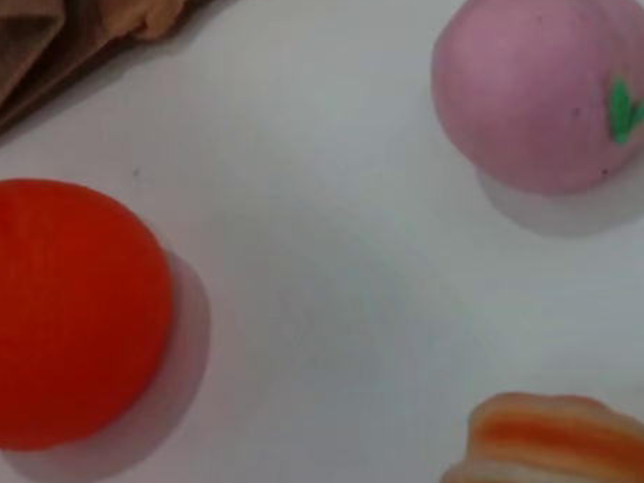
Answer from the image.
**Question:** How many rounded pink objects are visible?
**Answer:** One.

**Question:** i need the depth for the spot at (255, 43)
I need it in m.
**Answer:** About 0.308 metres.

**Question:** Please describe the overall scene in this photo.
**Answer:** Several objects are spread out near the edges of a pale surface, leaving the middle empty. A rounded red object is at the left and a rounded pink object with a small green detail is at the upper right. Part of a brown, creased item shows at the upper left, and a striped orange and cream object is partly visible at the lower right.

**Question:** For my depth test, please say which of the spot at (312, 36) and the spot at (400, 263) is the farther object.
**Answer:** The spot at (312, 36).

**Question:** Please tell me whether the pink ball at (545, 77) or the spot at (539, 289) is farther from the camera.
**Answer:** The spot at (539, 289).

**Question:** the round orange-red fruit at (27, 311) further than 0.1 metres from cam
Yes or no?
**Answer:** Yes.

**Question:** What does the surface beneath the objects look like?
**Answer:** The objects rest on a plain, smooth surface that is white or pale grey.

